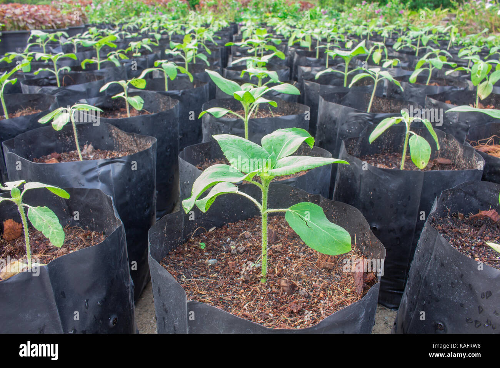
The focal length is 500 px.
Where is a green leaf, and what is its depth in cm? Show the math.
Position in the image: (300, 164)
Edge pixels: (267, 171), (348, 163)
Span in the image = √((348 - 267)² + (171 - 163)²) = 81 px
Actual span ≈ 6.3 cm
Depth = focal length · actual span / span in the image = 500 · 6.3 / 81 = 38.9 cm
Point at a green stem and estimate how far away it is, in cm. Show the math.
Position in the image: (264, 230)
Edge pixels: (264, 282), (265, 180)
Span in the image = √((265 - 264)² + (282 - 180)²) = 102 px
Actual span ≈ 9.4 cm
Depth = focal length · actual span / span in the image = 500 · 9.4 / 102 = 46.1 cm
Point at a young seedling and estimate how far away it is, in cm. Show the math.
Position in the image: (267, 171)
Edge pixels: (213, 136), (350, 241)
Span in the image = √((350 - 213)² + (241 - 136)²) = 173 px
Actual span ≈ 14.5 cm
Depth = focal length · actual span / span in the image = 500 · 14.5 / 173 = 41.9 cm
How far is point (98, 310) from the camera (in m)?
0.50
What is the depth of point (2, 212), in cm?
53.9
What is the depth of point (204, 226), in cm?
56.5
